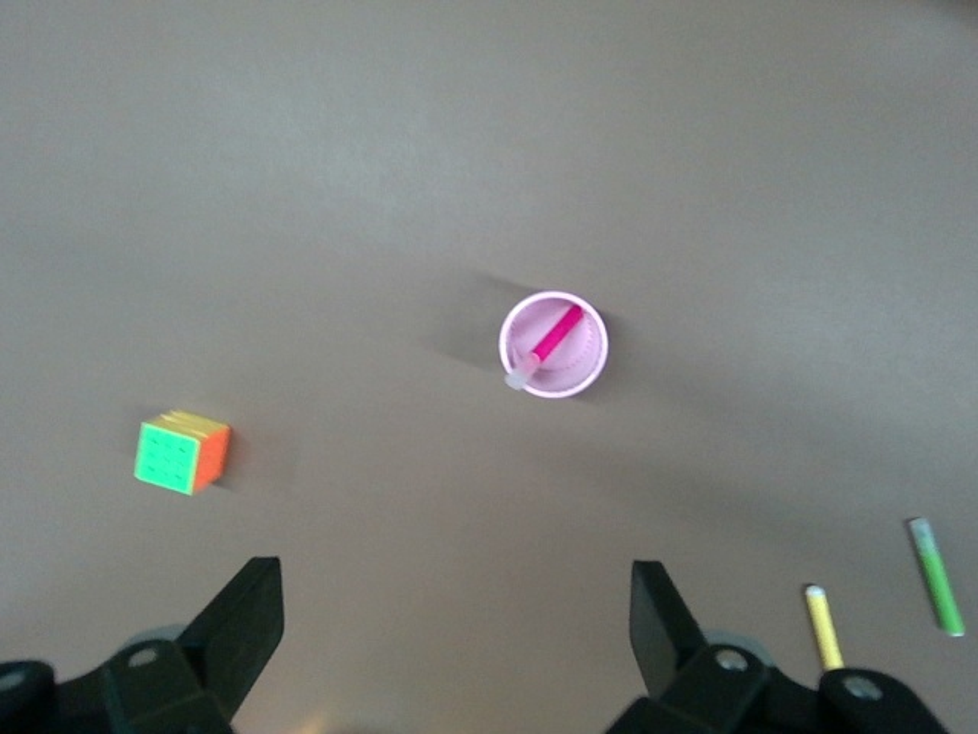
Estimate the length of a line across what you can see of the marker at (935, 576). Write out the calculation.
Real size ≈ 13.0 cm
Edge pixels: (917, 519), (955, 636)
Size in pixels = sqrt((955 - 917)^2 + (636 - 519)^2) = 123 px
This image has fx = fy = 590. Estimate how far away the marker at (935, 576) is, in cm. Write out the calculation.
Distance = focal length * real size / size in pixels = 590 * 13.0 / 123 = 62.4 cm
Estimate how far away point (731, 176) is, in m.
0.557
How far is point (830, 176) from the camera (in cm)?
54.9
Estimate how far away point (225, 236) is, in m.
0.610
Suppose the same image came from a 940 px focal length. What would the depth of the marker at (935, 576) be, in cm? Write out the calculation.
Distance = focal length * real size / size in pixels = 940 * 13.0 / 123 = 99.3 cm
